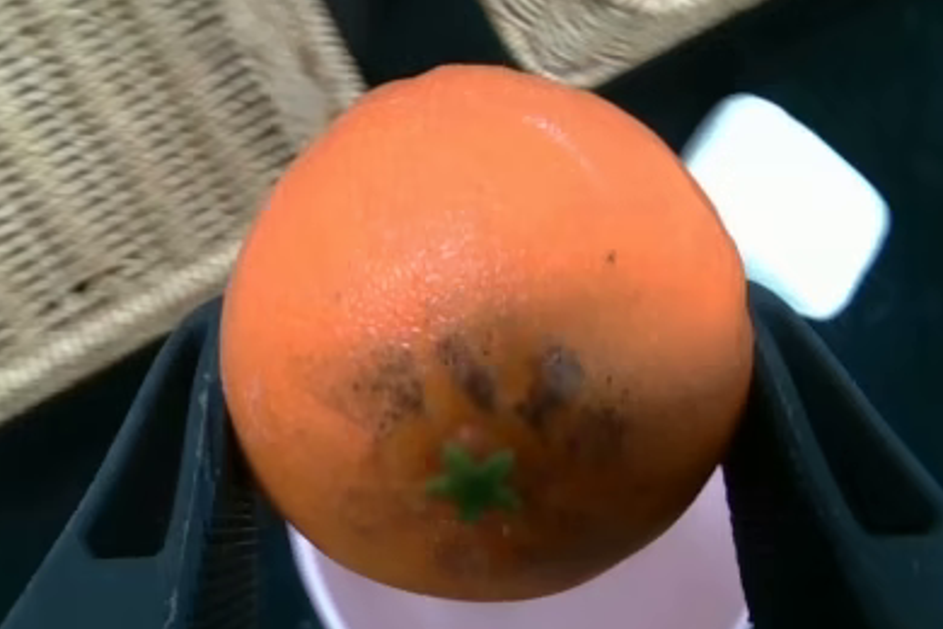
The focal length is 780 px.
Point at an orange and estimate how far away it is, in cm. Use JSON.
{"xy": [487, 332], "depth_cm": 7.9}
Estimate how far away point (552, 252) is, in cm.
8.0
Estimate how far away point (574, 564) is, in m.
0.091
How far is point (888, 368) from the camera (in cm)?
33.7
